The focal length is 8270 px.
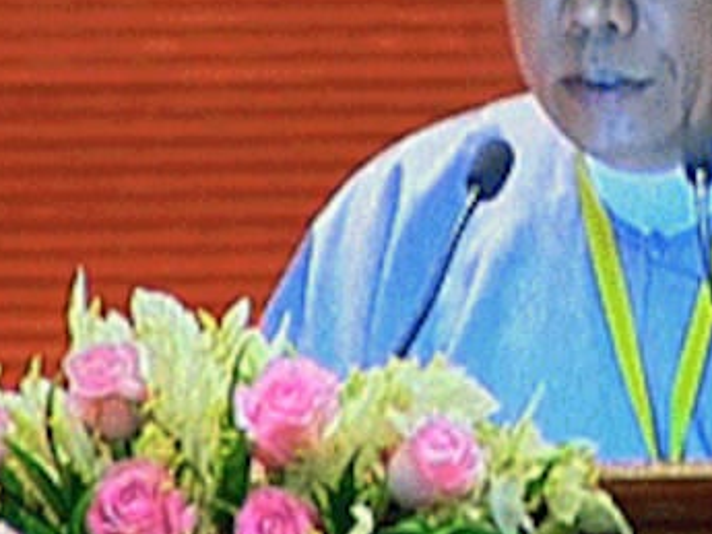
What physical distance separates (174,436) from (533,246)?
1.77m

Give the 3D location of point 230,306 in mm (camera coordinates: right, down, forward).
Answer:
(-122, 38, 8031)

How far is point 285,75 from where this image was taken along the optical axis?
814 cm

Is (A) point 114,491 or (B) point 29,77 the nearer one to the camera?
(A) point 114,491

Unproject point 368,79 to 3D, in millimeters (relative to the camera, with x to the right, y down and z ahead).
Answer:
(12, -184, 8101)

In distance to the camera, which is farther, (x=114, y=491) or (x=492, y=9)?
(x=492, y=9)

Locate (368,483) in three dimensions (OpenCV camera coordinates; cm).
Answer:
(1, 15, 565)

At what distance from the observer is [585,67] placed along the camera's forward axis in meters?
7.40

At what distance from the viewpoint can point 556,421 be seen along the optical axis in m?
7.26

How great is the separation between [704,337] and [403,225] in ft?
1.02

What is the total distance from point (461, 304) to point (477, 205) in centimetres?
11

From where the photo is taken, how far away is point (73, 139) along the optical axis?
8.14 meters

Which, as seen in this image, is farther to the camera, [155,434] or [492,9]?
[492,9]

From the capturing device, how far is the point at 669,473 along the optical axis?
236 inches

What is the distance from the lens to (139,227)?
8.12 meters

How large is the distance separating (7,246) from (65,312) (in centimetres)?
9

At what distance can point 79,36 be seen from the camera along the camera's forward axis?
8.13 meters

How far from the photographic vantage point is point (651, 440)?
7230 mm

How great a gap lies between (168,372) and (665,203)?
1.79m

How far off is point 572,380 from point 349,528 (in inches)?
68.5

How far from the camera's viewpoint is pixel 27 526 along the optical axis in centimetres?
562
